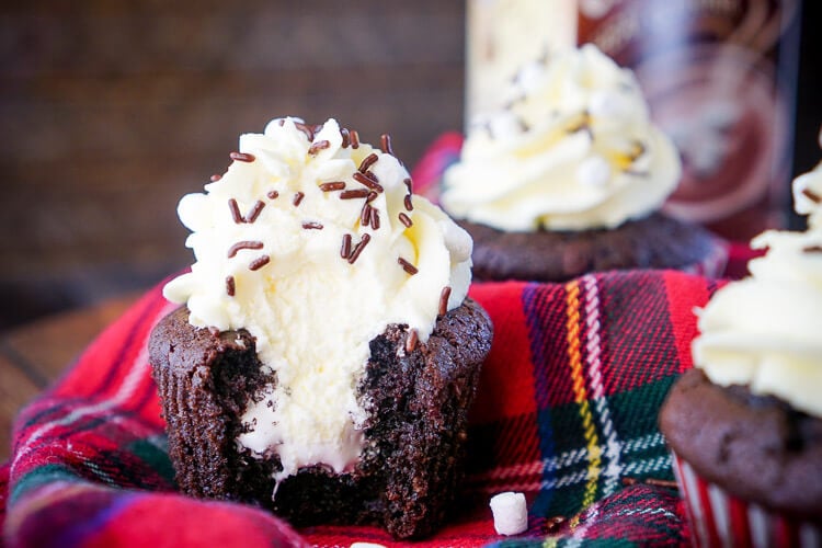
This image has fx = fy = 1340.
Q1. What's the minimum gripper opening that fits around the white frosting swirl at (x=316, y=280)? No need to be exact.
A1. The white frosting swirl at (x=316, y=280): about 2 in.

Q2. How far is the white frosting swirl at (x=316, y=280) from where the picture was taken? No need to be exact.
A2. About 11 in from the camera.

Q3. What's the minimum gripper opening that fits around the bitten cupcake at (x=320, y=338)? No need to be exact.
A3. 3 in, roughly.

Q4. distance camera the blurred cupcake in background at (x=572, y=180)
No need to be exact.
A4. That's 14 in.

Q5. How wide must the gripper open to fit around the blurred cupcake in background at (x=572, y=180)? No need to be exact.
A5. 3 in, roughly.

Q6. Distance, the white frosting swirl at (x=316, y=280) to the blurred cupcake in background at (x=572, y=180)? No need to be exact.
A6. roughly 4 in

